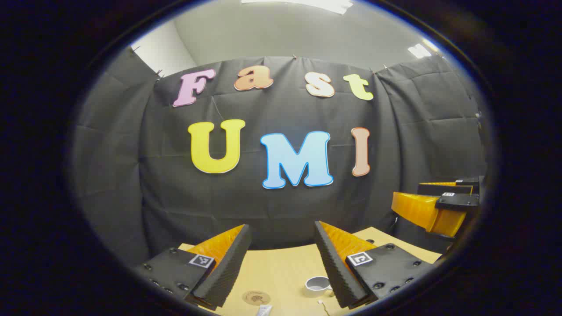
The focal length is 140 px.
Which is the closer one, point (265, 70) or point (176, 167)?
point (176, 167)

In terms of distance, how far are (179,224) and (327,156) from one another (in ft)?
3.49

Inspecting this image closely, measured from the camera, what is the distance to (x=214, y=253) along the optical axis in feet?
0.24

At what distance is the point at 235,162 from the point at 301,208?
47.6 cm

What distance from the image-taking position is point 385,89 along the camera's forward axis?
2.762 feet

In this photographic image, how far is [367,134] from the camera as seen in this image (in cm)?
76.9

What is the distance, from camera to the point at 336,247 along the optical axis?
8.1 centimetres

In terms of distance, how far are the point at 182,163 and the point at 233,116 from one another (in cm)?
45.8

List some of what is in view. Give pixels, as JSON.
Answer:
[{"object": "worktop", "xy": [281, 267]}, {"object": "cup", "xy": [317, 285]}, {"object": "coaster", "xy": [256, 298]}]

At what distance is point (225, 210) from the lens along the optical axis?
706 mm

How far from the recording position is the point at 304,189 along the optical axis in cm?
74.5

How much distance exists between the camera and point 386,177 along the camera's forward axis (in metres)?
0.76

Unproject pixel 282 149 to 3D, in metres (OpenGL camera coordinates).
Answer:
(0.004, 0.063, -0.753)

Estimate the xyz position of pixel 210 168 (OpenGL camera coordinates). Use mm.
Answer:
(-411, -57, -726)

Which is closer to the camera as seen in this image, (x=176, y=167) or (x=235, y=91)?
(x=176, y=167)

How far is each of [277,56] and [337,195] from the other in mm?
1263

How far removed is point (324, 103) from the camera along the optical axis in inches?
30.66
